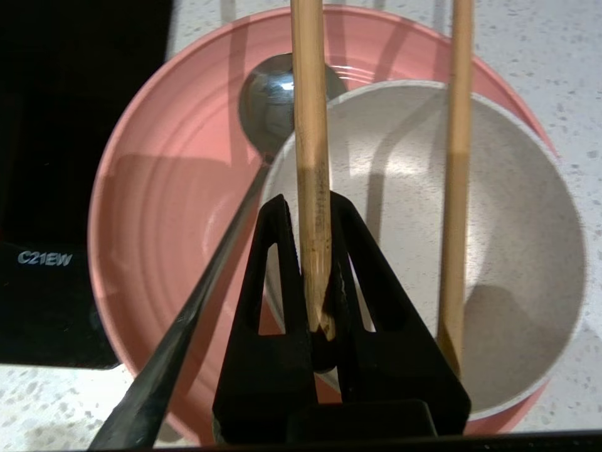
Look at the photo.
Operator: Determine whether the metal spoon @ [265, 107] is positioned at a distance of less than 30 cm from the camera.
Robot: yes
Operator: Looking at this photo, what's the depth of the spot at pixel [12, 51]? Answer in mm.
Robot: approx. 187 mm
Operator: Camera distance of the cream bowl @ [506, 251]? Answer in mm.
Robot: approx. 179 mm
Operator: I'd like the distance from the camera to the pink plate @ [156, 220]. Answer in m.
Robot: approx. 0.18 m
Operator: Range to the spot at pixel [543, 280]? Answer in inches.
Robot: approx. 6 in
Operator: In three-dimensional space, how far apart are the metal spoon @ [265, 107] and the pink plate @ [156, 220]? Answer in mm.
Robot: approx. 69 mm
